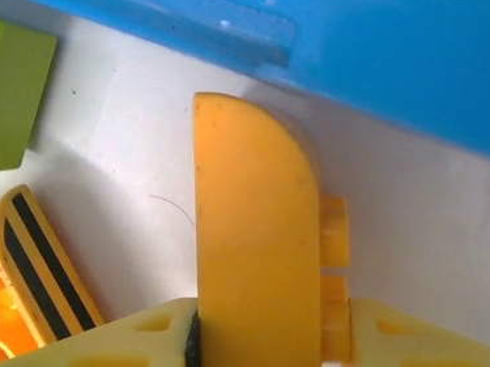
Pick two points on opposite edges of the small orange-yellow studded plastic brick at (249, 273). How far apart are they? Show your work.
True span ≈ 1.9 cm
Edges: (199, 274), (321, 272)
Span in pixels = √((321 − 199)² + (274 − 272)²) = 122 px
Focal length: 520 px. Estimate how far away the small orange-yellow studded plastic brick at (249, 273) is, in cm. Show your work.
Depth = focal length × true span ÷ span in pixels = 520 × 1.9 ÷ 122 = 8.1 cm
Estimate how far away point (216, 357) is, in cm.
8.0
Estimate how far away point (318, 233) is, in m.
0.08
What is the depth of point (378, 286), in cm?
10.5
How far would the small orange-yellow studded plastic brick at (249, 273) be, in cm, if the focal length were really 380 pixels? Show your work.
Depth = focal length × true span ÷ span in pixels = 380 × 1.9 ÷ 122 = 5.9 cm
